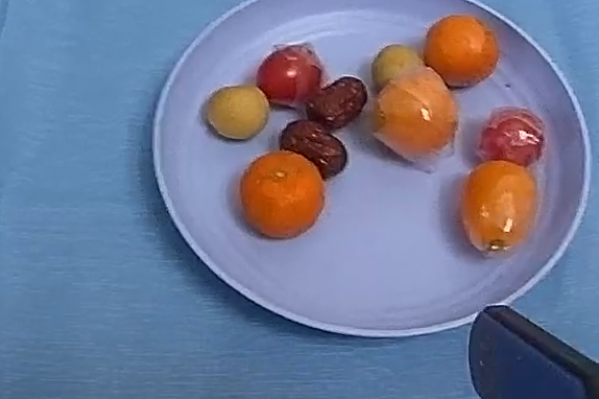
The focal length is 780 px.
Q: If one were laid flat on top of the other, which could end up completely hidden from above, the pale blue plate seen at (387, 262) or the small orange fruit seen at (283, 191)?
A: the small orange fruit
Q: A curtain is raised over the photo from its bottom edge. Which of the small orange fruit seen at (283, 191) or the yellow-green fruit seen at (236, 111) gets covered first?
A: the small orange fruit
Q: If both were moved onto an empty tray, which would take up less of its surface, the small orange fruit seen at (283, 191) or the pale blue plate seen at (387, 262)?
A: the small orange fruit
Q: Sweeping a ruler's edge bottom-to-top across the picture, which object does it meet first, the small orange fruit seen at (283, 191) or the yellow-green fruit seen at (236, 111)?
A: the small orange fruit
